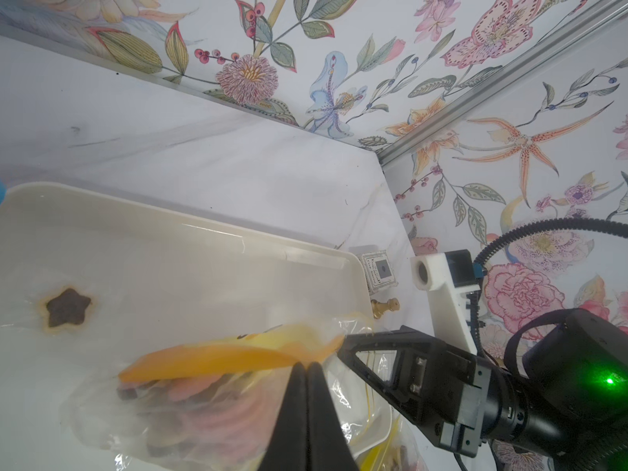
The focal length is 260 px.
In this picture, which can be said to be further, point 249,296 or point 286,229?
point 286,229

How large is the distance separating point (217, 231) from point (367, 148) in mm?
530

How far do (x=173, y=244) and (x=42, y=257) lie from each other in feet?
0.284

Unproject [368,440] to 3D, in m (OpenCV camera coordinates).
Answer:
(0.065, 0.229, 0.321)

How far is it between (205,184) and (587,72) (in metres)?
0.698

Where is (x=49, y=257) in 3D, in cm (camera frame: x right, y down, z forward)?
(-18.6, 1.4, 18.1)

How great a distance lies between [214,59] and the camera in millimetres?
327

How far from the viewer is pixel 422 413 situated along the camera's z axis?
21.7 centimetres

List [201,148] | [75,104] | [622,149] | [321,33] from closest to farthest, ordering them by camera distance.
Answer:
[75,104]
[201,148]
[321,33]
[622,149]

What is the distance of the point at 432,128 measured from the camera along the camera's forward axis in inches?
25.80

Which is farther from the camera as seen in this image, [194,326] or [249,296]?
[249,296]

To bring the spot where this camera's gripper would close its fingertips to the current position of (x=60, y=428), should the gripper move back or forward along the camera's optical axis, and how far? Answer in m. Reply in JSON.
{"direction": "forward", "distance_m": 0.065}

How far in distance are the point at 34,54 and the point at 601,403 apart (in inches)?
19.84

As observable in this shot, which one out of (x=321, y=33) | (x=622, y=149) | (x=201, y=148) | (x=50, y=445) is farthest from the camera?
(x=622, y=149)

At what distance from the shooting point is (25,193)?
0.176m

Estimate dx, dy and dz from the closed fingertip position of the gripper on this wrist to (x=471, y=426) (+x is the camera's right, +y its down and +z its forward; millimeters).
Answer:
(114, 78, 96)

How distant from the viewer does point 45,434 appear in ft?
0.514

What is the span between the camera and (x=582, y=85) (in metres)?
0.498

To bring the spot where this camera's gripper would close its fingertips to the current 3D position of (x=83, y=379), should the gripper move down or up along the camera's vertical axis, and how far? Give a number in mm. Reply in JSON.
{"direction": "down", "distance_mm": 42}

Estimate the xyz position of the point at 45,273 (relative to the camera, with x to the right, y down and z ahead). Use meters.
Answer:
(-0.185, 0.024, 0.178)

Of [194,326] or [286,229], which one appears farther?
[286,229]

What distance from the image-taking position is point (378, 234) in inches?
21.48

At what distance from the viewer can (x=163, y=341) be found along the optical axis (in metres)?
0.214

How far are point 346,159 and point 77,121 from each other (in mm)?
436

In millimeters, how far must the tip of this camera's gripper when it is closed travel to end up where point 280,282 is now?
221

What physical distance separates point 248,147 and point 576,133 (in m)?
0.610

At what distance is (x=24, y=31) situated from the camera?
0.233 m
